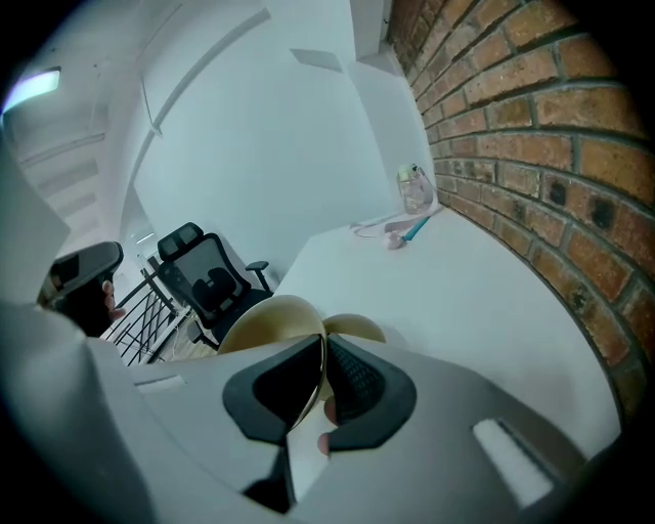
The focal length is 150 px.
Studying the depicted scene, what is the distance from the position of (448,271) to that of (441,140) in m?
0.443

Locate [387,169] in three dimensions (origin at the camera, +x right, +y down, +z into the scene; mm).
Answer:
(251, -368, 560)

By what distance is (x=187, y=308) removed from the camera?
223.6cm

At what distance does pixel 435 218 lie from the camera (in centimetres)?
45.0

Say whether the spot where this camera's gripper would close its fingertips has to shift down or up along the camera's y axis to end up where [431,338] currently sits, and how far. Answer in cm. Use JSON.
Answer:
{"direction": "down", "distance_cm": 5.8}

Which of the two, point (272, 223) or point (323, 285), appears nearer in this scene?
point (323, 285)

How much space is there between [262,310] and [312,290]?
0.240m

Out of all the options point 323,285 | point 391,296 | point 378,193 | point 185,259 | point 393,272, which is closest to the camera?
point 391,296

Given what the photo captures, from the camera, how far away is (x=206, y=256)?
98.4 cm

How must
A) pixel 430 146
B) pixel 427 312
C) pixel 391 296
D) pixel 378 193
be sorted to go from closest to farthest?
1. pixel 427 312
2. pixel 391 296
3. pixel 430 146
4. pixel 378 193

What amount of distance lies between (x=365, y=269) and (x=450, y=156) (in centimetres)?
44.9

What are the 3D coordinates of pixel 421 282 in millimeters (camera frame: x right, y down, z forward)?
(182, 47, 268)

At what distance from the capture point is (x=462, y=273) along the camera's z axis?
0.238m

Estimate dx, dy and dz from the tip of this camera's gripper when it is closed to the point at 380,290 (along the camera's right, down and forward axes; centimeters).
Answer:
(11.5, 1.0, 19.1)

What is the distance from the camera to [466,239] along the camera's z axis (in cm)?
30.4

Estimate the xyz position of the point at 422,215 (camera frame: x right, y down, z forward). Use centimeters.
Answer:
(33.8, -15.3, 48.4)

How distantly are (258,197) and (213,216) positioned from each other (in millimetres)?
486

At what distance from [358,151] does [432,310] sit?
723mm

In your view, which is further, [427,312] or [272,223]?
[272,223]

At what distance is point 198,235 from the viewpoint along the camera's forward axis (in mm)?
945

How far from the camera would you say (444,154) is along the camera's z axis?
0.374 meters

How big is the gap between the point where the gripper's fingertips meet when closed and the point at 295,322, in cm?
4.5

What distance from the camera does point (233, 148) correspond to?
0.734 meters

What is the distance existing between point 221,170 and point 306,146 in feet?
1.992

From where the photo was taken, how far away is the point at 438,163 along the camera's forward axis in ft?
1.440

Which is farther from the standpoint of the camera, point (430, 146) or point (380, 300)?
point (430, 146)

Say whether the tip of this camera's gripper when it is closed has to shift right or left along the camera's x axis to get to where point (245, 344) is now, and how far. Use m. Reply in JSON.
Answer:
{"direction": "left", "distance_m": 0.080}
